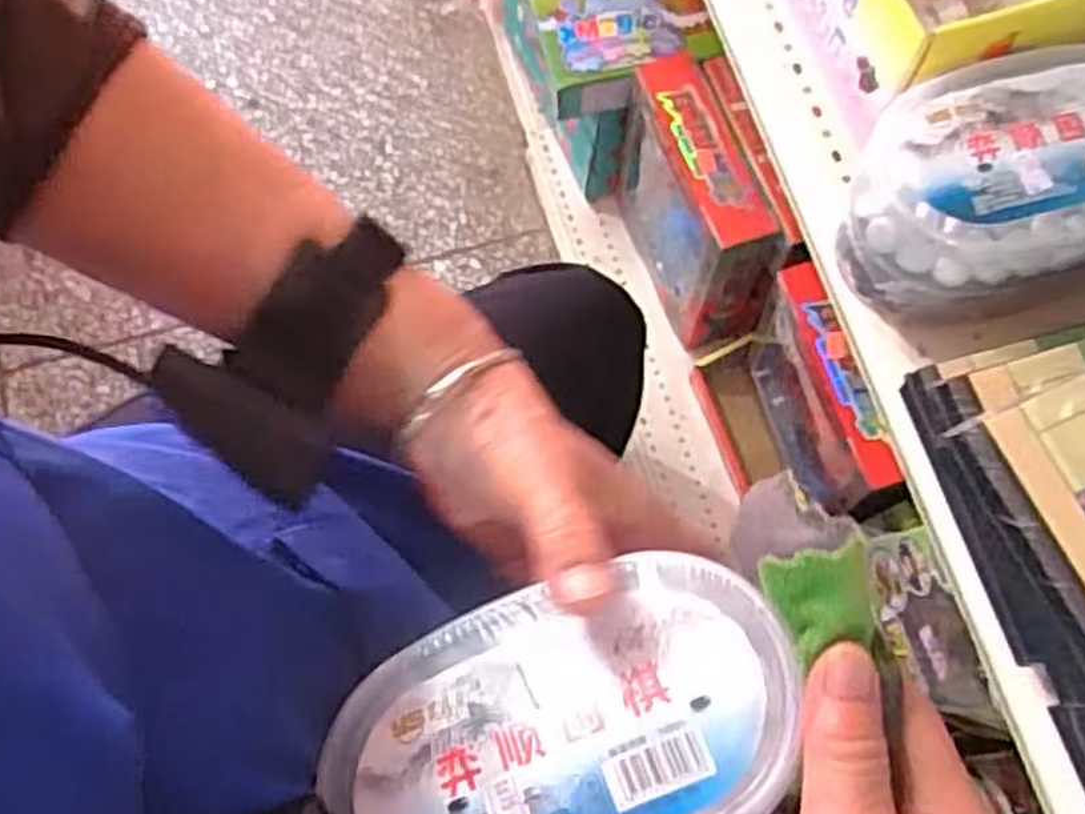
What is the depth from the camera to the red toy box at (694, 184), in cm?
88.7
